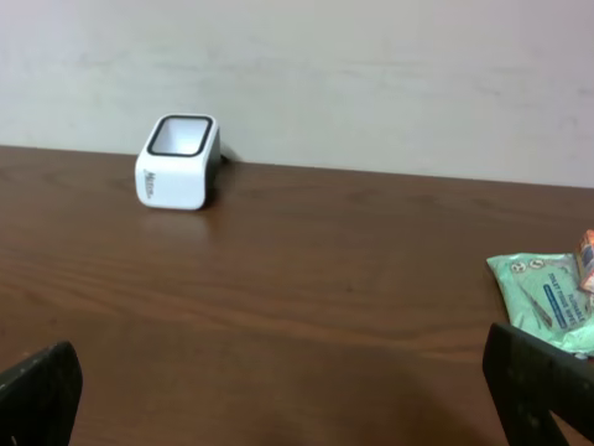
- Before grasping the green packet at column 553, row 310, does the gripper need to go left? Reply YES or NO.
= NO
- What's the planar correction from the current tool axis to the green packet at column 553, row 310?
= 22.3 centimetres right and 12.4 centimetres down
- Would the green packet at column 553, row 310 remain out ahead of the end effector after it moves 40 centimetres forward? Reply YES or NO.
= NO
